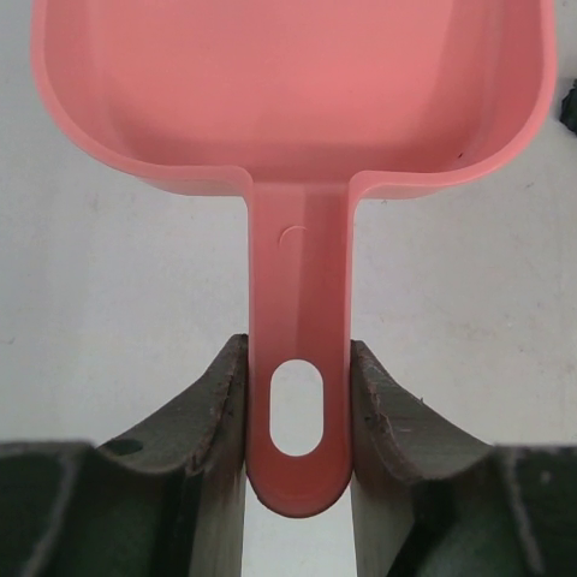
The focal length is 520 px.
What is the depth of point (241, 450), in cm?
12.1
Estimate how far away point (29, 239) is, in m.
0.304
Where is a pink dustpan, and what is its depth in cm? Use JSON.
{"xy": [303, 105], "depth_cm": 15.9}
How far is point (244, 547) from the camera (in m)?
0.278
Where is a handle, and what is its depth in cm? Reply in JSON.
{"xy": [299, 215], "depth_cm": 12.7}
